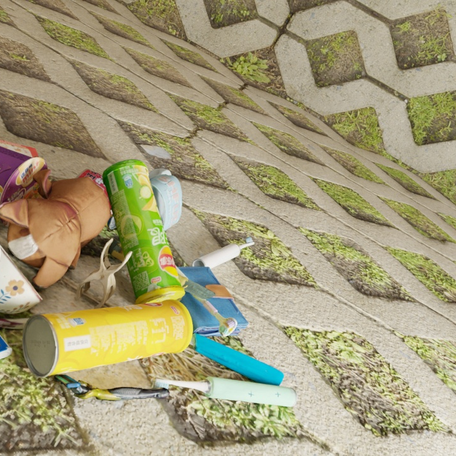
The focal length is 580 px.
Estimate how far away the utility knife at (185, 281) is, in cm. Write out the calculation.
Opposite edges: (109, 250), (215, 295)
Real size parallel to the image plane ≈ 17.5 cm
Apparent size = √((215 − 109)² + (295 − 250)²) = 115 px
Distance = focal length × real size / apparent size = 580 × 17.5 / 115 = 88.3 cm
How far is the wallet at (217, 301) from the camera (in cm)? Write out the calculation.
Opposite edges: (183, 266), (226, 336)
Real size parallel to the image plane ≈ 12.5 cm
Apparent size = √((226 − 183)² + (336 − 266)²) = 82 px
Distance = focal length × real size / apparent size = 580 × 12.5 / 82 = 88.4 cm
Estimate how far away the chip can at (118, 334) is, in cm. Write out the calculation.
Opposite edges: (23, 348), (192, 320)
Real size parallel to the image plane ≈ 20.7 cm
Apparent size = √((192 − 23)² + (348 − 320)²) = 171 px
Distance = focal length × real size / apparent size = 580 × 20.7 / 171 = 70.2 cm
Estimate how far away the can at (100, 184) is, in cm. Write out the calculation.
Opposite edges: (84, 170), (116, 229)
Real size parallel to the image plane ≈ 11.2 cm
Apparent size = √((116 − 84)² + (229 − 170)²) = 67 px
Distance = focal length × real size / apparent size = 580 × 11.2 / 67 = 97.0 cm
